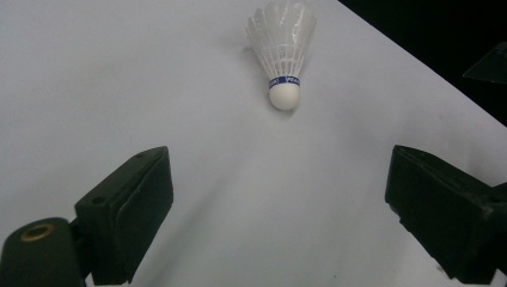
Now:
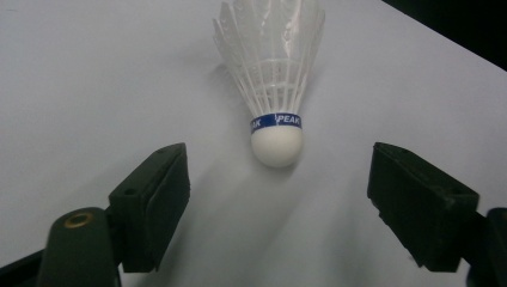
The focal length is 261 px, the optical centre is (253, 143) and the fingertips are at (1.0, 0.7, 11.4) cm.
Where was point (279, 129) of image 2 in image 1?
[287, 85]
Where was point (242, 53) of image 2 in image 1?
[267, 39]
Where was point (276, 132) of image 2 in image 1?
[286, 87]
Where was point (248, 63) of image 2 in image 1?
[271, 46]
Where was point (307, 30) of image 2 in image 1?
[306, 29]
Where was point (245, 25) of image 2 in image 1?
[271, 23]
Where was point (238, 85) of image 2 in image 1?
[261, 59]
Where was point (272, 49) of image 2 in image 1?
[285, 38]
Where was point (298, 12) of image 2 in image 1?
[301, 18]
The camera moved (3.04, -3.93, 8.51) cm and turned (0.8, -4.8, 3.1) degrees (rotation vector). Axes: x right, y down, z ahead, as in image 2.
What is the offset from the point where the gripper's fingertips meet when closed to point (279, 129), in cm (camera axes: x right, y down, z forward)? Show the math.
Match in image 1: (287, 85)
Lens distortion: small
With the camera's turn undone = (287, 85) rotated by (-0.8, 4.8, -3.1) degrees = (306, 86)
Disparity in y = 86 - 129 = -43 px
Pixels from centre = 86 - 143 = -57 px
Depth = (focal length * move down - pixels from centre * move ahead) / disparity = (261 * (-3.93) - (-57) * 8.51) / (-43) = (-1025.73 - (-485.07)) / (-43) = -540.66 / (-43) = 12.6 cm
Right of the camera = (x - centre x) * depth / focal length = (279 - 253) * 12.6 / 261 = 1.3 cm
Down from the camera = (y - centre y) * depth / focal length = (129 - 143) * 12.6 / 261 = -0.7 cm
Offset = (right, down, depth) - fingertips = (1.3, -0.7, 12.6) - (1.0, 0.7, 11.4) = (0.3, -1.4, 1.2) cm
Between the fingers? no
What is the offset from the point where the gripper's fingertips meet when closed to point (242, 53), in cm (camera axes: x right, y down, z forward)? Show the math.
Match in image 1: (267, 39)
Lens distortion: small
With the camera's turn undone = (267, 39) rotated by (-0.8, 4.8, -3.1) degrees = (283, 41)
Disparity in x = 283 - 242 = 41 px
Pixels from centre = 283 - 253 = 30 px
Depth = (focal length * move right - pixels from centre * move ahead) / disparity = (261 * 3.04 - 30 * 8.51) / 41 = (793.44 - 255.3) / 41 = 538.14 / 41 = 13.1 cm
Right of the camera = (x - centre x) * depth / focal length = (242 - 253) * 13.1 / 261 = -0.6 cm
Down from the camera = (y - centre y) * depth / focal length = (53 - 143) * 13.1 / 261 = -4.5 cm
Offset = (right, down, depth) - fingertips = (-0.6, -4.5, 13.1) - (1.0, 0.7, 11.4) = (-1.6, -5.2, 1.7) cm
Between the fingers? no
